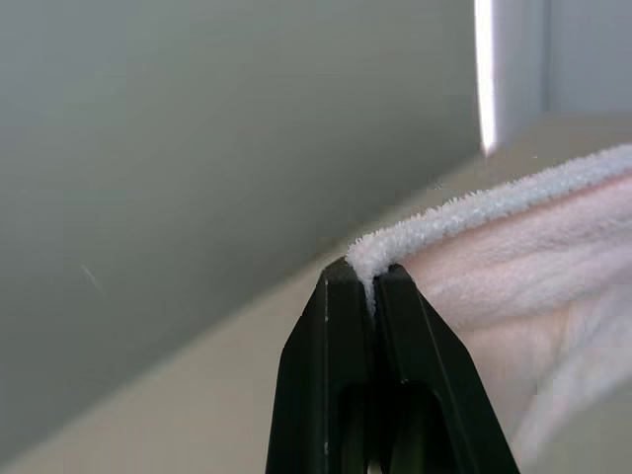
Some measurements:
> quick q: point (450, 301) under 56 mm from the cam?
No
> Depth to point (435, 264), please. Measure in millimetres. Number only.
92
> i need the depth for point (352, 295)
Measure in millimetres. Number only.
76
> Is it point (458, 230) or point (292, 356) that's closer to the camera?
point (292, 356)
